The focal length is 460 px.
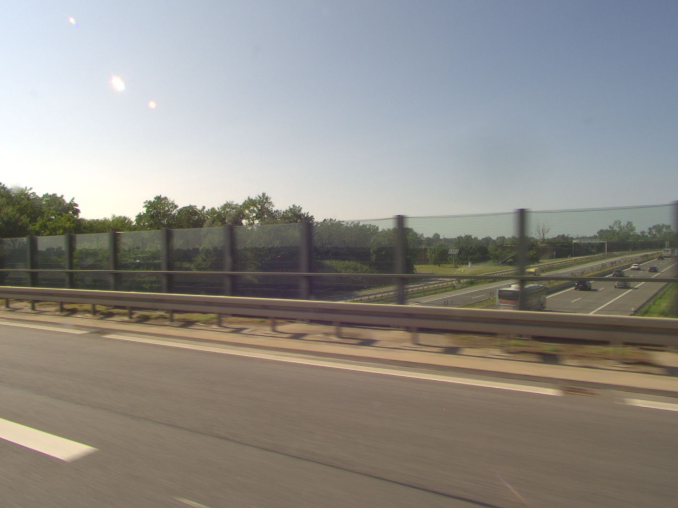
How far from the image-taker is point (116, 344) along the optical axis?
306 inches

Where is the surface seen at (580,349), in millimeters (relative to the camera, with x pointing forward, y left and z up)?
(6929, -3453, -1326)

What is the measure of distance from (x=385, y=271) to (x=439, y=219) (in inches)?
53.6

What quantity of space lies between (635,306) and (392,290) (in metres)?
3.64

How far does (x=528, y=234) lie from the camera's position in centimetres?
750

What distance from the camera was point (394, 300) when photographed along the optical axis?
863cm

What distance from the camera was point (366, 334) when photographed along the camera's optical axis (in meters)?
8.22

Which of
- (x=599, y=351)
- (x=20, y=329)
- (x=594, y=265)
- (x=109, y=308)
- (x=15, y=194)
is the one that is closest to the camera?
(x=599, y=351)

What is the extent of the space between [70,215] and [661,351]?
74.9 metres

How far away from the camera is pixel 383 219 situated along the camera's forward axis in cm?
866

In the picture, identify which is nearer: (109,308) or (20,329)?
(20,329)

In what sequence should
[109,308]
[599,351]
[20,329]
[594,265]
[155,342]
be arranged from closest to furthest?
[599,351] → [594,265] → [155,342] → [20,329] → [109,308]

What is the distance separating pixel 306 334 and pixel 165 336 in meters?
2.78

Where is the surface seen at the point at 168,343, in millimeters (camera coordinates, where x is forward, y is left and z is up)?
(7917, 3044, -1544)

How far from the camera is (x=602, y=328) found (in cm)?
600

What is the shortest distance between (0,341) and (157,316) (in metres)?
2.97

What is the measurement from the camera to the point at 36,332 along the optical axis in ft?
29.1

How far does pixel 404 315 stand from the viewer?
23.2 ft

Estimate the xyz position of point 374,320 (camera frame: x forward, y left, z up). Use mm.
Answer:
(7201, -541, -1004)

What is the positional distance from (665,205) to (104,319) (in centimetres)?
1074

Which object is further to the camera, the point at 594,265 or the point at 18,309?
the point at 18,309

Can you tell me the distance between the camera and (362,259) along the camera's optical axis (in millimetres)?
8892
